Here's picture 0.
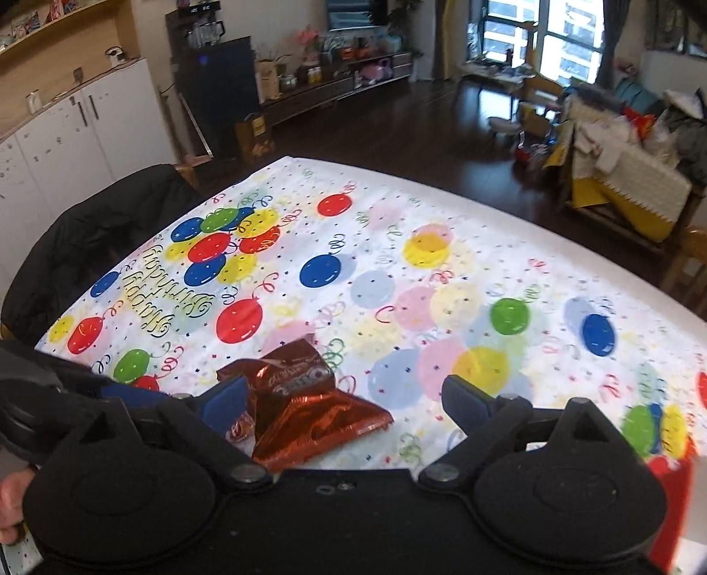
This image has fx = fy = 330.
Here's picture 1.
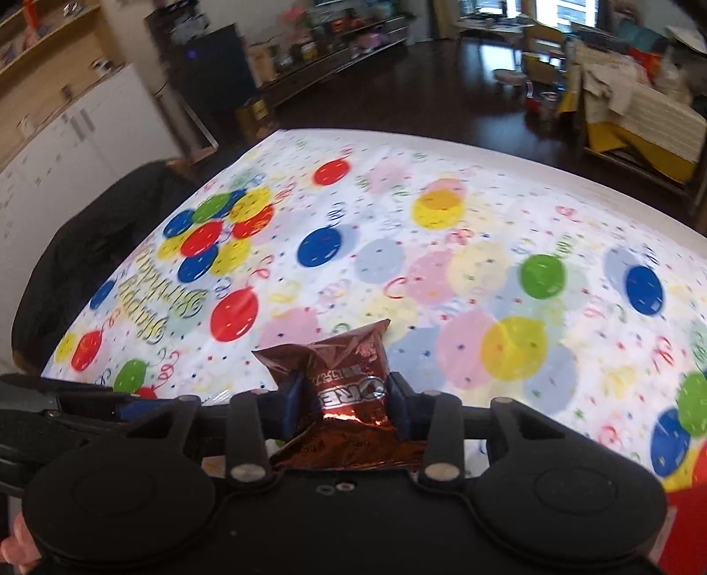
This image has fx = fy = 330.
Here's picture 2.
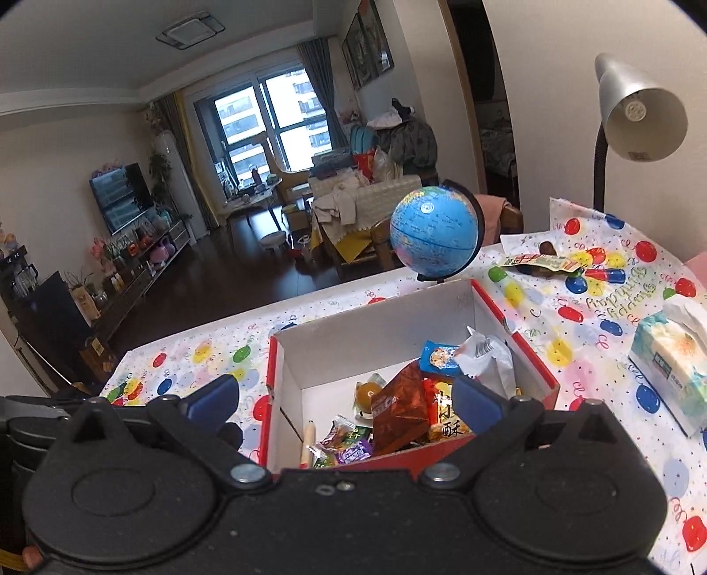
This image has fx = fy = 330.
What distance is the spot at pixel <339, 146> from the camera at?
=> 451.8 centimeters.
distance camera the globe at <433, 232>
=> 43.3 centimeters.
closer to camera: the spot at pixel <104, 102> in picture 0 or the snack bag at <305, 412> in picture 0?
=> The snack bag at <305, 412> in picture 0.
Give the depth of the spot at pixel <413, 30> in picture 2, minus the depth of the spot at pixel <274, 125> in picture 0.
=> -64.8 centimeters.
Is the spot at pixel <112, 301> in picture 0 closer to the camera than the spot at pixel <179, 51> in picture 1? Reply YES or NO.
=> YES.
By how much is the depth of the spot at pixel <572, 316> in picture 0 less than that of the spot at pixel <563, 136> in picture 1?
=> 124.7 centimeters.
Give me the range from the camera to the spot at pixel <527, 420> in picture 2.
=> 7.3 centimeters.
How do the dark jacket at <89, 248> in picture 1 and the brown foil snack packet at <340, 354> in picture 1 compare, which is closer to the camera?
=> The brown foil snack packet.
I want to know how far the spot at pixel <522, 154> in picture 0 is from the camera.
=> 189.2 centimeters.
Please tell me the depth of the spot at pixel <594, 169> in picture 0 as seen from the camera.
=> 119.9 centimeters.
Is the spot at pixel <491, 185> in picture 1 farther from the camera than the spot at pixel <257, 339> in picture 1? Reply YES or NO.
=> YES.
